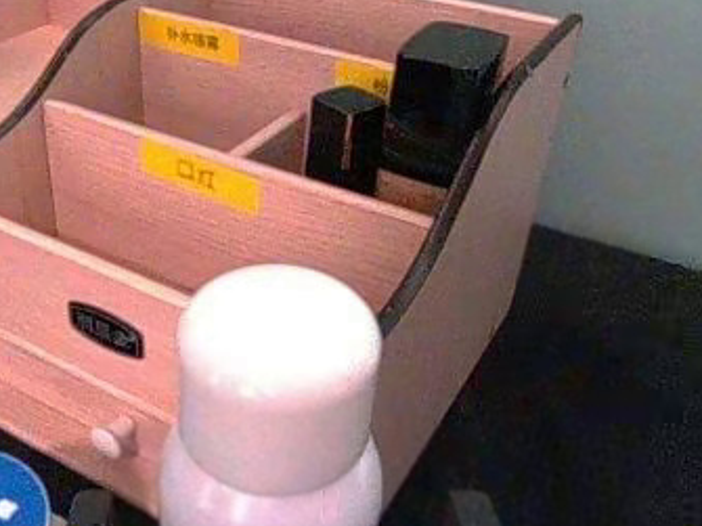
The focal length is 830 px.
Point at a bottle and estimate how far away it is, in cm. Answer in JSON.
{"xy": [273, 474], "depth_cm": 13.8}
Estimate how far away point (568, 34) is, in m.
0.293
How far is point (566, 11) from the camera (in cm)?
40.0
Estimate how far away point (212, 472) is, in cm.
14.4
